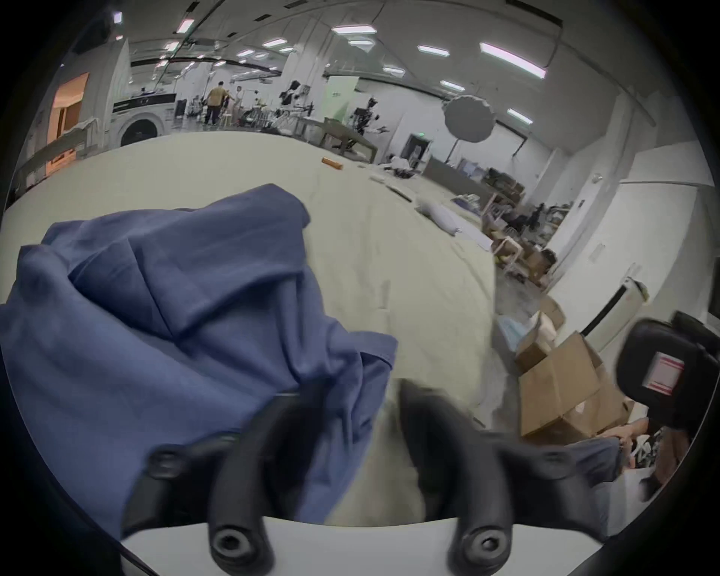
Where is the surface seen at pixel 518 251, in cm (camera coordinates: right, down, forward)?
(225.0, -52.1, 246.6)

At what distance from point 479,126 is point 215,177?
3685mm

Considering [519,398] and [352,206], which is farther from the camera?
[519,398]

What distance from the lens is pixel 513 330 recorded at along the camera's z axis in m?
1.46

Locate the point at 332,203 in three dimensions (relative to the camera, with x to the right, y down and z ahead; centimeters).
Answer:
(-4.3, -12.9, 30.6)

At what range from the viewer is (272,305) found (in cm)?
9.6

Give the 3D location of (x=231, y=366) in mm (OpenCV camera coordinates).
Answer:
(-55, 33, 76)

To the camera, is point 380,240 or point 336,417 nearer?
point 336,417

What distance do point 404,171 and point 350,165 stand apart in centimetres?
132.3

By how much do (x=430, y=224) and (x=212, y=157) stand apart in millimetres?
500

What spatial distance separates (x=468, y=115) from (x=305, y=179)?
3600 mm

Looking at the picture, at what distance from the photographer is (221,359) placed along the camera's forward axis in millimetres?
75

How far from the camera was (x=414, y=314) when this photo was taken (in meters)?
0.19

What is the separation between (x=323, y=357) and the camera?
0.09m

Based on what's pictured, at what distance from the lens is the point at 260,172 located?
32.3cm

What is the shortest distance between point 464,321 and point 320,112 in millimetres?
6097

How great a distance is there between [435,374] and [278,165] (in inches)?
18.89

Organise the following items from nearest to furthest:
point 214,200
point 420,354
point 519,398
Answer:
point 420,354 < point 214,200 < point 519,398

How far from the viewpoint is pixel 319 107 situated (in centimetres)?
412.3

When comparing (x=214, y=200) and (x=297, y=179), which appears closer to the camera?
(x=214, y=200)

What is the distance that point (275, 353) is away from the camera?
8.6 cm

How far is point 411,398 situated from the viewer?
3.47 inches

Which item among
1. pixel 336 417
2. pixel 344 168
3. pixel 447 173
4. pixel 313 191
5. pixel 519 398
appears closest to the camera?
pixel 336 417
